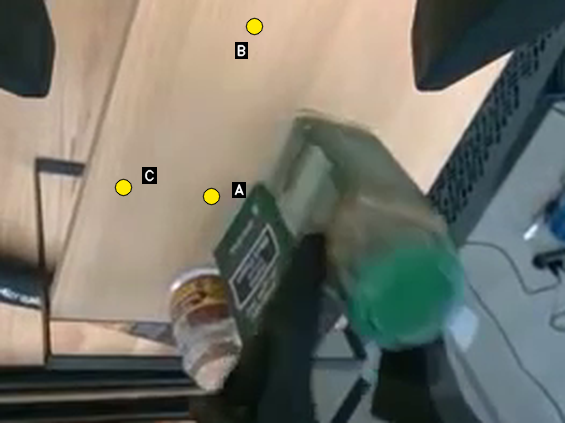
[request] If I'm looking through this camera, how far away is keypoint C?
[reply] around 35.2 cm
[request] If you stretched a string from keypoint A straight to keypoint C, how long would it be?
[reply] around 4.8 cm
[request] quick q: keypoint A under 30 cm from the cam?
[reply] no
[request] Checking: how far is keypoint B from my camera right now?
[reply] around 31.3 cm
